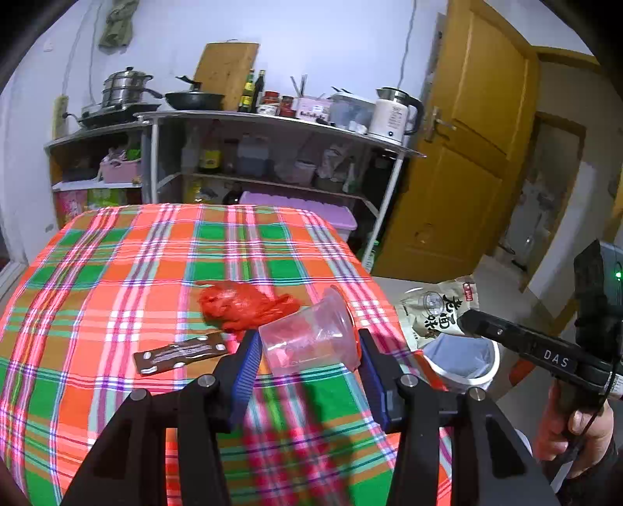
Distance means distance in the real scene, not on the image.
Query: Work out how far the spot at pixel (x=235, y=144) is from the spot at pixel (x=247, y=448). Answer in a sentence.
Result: That's roughly 1.239 m.
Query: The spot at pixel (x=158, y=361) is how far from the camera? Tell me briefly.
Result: 0.174 m from the camera.
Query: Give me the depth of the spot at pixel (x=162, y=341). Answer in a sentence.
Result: The depth is 0.198 m.
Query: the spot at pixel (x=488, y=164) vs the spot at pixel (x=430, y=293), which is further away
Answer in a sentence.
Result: The spot at pixel (x=488, y=164), it's more distant.
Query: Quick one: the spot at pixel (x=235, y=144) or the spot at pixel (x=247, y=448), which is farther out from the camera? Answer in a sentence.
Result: I'd go with the spot at pixel (x=235, y=144).
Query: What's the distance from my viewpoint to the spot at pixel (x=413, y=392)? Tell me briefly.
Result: 0.069 m.
